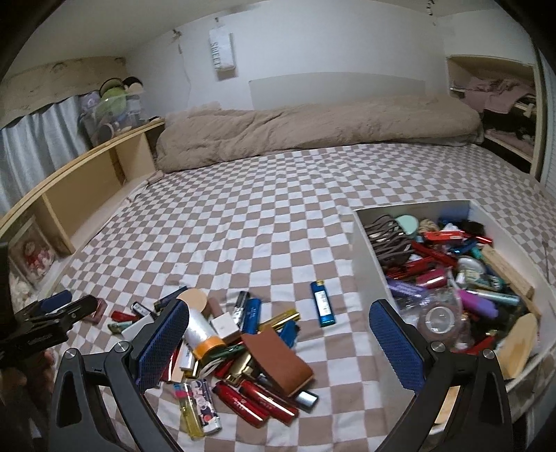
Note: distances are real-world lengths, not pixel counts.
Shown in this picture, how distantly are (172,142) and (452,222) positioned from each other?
3.958 feet

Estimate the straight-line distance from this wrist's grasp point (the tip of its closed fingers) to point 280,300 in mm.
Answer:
220

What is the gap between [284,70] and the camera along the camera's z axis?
0.97 meters

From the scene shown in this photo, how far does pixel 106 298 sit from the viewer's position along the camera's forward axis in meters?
0.36

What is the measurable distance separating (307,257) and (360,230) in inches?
5.94

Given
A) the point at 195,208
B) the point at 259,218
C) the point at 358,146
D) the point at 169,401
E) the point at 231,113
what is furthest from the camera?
the point at 231,113

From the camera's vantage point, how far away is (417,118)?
0.79 meters

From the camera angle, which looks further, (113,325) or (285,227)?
(285,227)

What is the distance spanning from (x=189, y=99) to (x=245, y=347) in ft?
4.62

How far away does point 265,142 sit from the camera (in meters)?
0.97

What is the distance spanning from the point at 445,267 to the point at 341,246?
0.709ft

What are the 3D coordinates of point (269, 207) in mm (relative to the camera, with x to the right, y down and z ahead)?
(-28, -88, 586)

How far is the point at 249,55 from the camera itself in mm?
904

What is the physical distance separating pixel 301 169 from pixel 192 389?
0.74m

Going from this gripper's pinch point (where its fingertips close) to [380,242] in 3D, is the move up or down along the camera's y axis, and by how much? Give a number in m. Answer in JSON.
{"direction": "up", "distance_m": 0.032}

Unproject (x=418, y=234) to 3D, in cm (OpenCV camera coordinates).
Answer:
(21.3, -0.7, 28.4)

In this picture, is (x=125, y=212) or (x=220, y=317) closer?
(x=220, y=317)

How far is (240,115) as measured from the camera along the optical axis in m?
1.02

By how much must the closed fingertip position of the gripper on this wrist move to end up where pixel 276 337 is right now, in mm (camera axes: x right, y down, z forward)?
(-6, 91, 133)

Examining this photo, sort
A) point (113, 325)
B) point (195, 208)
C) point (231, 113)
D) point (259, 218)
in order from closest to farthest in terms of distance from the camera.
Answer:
point (113, 325) → point (259, 218) → point (195, 208) → point (231, 113)

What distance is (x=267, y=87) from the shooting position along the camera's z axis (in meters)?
1.04

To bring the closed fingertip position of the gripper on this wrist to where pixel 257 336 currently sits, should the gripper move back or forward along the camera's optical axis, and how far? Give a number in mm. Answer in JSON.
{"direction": "forward", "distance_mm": 134}

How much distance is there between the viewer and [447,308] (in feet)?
0.52

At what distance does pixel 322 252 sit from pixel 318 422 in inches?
11.73

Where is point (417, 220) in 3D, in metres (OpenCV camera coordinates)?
(0.217, -0.029, 0.289)

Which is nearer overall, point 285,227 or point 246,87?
point 285,227

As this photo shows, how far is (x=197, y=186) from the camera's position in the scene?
2.664 ft
